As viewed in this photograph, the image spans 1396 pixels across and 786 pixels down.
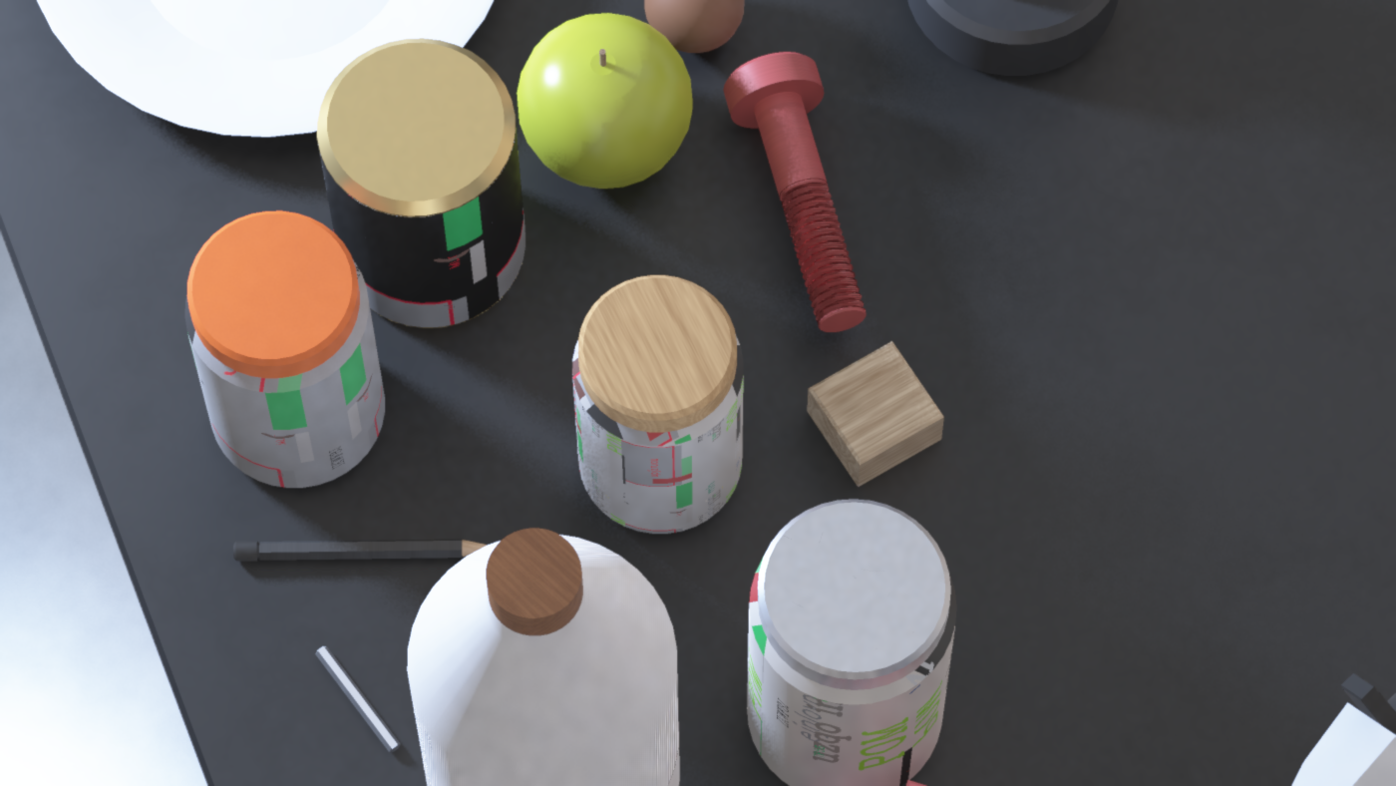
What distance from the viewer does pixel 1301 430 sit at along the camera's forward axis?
5.900 feet

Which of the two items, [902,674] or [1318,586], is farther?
[1318,586]

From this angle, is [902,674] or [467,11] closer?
[902,674]

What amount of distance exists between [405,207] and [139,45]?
19.1 cm

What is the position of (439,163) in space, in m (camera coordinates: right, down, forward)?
(-0.096, -0.085, 1.722)

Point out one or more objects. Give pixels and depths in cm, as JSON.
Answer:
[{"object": "bolt", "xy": [799, 177], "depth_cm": 181.0}, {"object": "jar", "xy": [658, 404], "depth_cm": 168.1}]

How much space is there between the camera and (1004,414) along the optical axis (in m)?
1.801

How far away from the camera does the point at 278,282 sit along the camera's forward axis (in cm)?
169.4

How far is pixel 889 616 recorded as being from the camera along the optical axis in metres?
1.624

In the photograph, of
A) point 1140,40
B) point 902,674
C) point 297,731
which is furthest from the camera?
point 1140,40

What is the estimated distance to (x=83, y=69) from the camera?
1862 mm

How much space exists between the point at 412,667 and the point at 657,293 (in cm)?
23.8

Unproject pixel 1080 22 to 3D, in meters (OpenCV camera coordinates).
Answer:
(0.151, -0.146, 1.832)

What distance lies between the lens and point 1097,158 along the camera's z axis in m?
1.845

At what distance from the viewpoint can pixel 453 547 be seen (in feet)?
5.816

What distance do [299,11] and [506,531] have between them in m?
0.239

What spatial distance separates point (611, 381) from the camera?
1684 millimetres

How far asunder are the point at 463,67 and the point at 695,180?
0.140 meters
